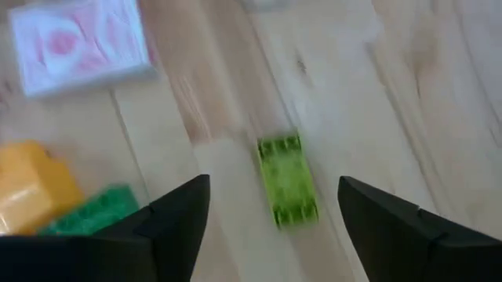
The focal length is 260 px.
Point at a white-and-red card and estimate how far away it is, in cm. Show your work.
Pixel: (79, 42)
Opposite edges: (16, 54), (143, 29)
Span in the image = √((143 − 16)² + (54 − 29)²) = 129 px
Actual span ≈ 9.5 cm
Depth = focal length × actual span ÷ span in the image = 260 × 9.5 ÷ 129 = 19.1 cm
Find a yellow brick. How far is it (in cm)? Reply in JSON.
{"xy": [31, 184], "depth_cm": 16.5}
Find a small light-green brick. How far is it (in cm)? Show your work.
Pixel: (288, 182)
Opposite edges: (276, 137), (298, 224)
Span in the image = √((298 − 276)² + (224 − 137)²) = 90 px
Actual span ≈ 6.4 cm
Depth = focal length × actual span ÷ span in the image = 260 × 6.4 ÷ 90 = 18.5 cm
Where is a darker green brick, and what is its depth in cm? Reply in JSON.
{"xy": [90, 211], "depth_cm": 17.3}
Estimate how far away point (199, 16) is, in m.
0.208
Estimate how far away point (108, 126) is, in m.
0.200
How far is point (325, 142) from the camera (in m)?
0.197
